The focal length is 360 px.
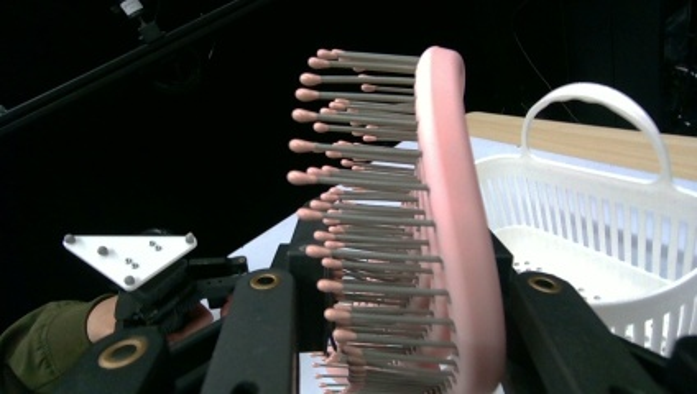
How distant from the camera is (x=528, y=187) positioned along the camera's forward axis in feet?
0.908

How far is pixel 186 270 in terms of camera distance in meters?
0.322

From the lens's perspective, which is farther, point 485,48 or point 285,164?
point 485,48

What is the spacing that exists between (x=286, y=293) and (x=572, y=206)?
0.251 metres

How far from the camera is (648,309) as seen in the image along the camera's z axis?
6.20 inches

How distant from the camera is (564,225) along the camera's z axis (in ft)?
0.883

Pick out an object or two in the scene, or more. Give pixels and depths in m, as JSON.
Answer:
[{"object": "white basket", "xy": [592, 238], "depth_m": 0.253}]

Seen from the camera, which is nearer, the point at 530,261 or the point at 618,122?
the point at 530,261

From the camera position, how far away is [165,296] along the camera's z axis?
30.3 centimetres

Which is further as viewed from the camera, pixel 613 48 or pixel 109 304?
pixel 613 48

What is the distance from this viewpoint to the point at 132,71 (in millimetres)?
835

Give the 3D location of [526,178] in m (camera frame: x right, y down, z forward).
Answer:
(0.136, -0.014, 0.271)

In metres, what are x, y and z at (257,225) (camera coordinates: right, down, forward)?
(-0.282, 0.091, 1.114)

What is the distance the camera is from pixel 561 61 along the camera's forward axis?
3.841 feet

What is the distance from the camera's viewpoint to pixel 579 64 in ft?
3.751

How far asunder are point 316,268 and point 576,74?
1.393 meters

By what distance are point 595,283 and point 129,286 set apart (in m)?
0.347

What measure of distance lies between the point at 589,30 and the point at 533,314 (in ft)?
4.344
